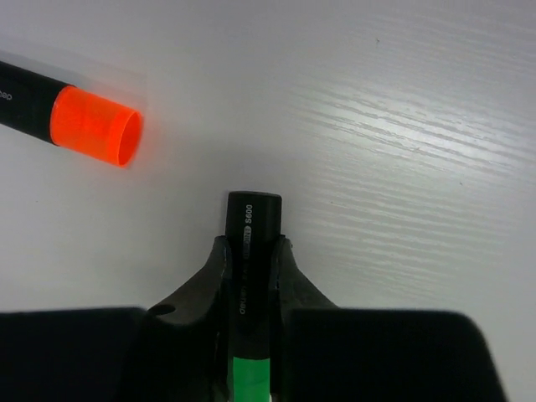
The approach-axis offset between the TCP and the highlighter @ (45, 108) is 4.3 centimeters.
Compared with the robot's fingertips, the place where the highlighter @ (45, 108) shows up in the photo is higher.
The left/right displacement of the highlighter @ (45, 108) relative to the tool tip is 9.2 centimeters left.
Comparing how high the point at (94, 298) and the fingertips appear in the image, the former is lower.
